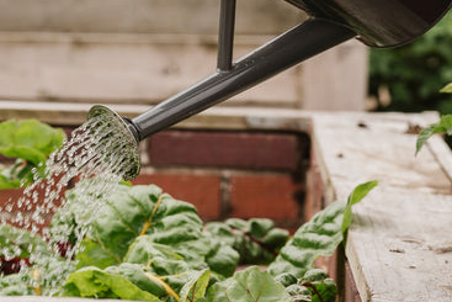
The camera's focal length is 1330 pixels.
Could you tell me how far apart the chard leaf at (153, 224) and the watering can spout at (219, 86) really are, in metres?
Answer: 0.275 m
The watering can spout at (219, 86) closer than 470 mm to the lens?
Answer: no
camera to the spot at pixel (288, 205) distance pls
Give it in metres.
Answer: 1.667 m
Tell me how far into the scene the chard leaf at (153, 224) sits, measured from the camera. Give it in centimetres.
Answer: 136.6 cm
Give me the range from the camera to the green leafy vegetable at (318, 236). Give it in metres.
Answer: 1.304 m
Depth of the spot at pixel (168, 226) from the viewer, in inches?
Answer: 53.2 in
